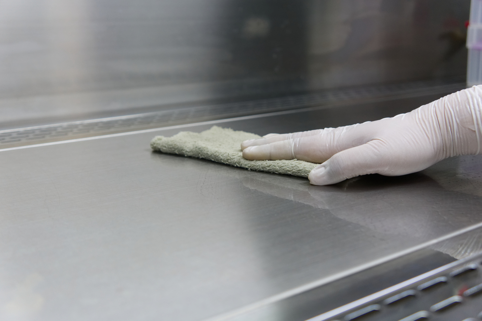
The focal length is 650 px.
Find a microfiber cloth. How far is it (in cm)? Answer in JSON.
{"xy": [225, 150], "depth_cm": 51.0}
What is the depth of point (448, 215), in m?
0.395
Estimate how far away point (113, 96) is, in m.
0.700
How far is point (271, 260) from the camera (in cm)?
35.6
